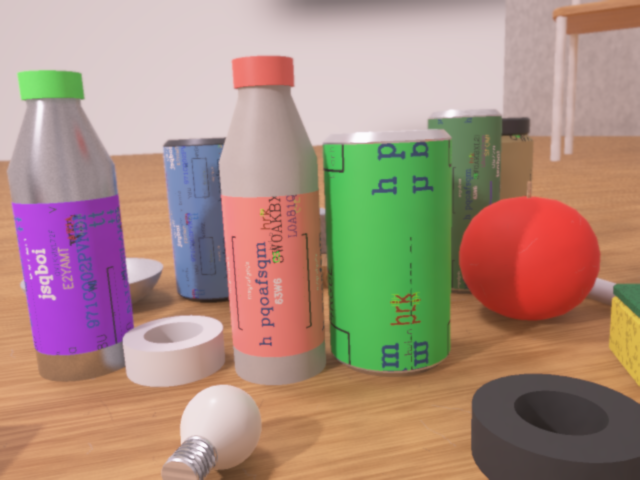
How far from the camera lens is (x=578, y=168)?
139.9 centimetres

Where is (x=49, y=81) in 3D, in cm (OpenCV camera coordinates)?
(-13.3, -7.8, 26.4)

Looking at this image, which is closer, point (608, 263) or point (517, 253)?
point (517, 253)

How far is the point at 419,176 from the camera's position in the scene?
250 mm

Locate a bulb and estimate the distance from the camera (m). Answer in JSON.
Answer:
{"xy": [214, 433], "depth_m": 0.187}

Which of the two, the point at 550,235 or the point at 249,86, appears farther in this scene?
the point at 550,235

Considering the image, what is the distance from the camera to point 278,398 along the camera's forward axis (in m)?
0.255

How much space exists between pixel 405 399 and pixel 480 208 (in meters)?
0.182

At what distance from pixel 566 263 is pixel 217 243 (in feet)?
0.763

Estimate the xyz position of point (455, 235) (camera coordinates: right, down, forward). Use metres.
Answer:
(0.098, -0.003, 0.390)

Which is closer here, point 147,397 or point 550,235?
point 147,397

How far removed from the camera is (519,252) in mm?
308

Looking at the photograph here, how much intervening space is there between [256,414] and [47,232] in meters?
0.147

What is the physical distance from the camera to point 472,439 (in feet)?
0.666

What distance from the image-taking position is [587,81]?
162.17 inches

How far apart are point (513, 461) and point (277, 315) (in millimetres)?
124

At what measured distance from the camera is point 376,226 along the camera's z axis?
25.4 cm

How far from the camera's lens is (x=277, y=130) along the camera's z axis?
250 mm
